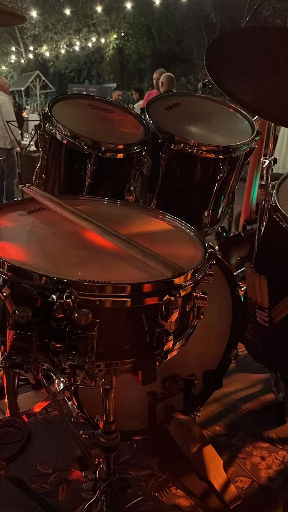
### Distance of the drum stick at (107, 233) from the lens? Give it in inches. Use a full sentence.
From the viewpoint of this photo, the drum stick at (107, 233) is 42.5 in away.

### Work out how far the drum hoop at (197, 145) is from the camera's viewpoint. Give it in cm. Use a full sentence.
Relative to the camera, the drum hoop at (197, 145) sits at a depth of 155.0 cm.

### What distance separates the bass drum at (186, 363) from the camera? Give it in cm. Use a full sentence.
In this image, the depth of the bass drum at (186, 363) is roughly 147.4 cm.

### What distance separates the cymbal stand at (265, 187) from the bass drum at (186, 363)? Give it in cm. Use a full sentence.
distance from the cymbal stand at (265, 187) to the bass drum at (186, 363) is roughly 56.1 cm

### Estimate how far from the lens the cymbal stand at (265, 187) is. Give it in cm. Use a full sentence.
The cymbal stand at (265, 187) has a depth from the camera of 164.4 cm.

